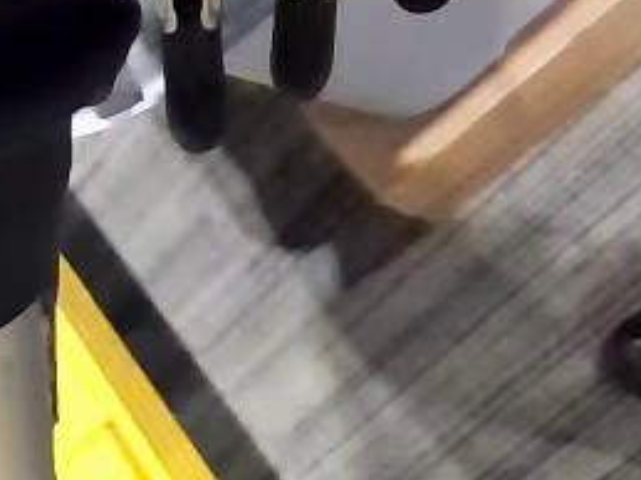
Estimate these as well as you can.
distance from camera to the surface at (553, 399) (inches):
24.2
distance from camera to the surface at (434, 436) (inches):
25.1
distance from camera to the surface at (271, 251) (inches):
26.9
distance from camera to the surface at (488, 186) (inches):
24.7
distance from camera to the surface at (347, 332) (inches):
26.0
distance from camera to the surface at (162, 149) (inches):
28.3
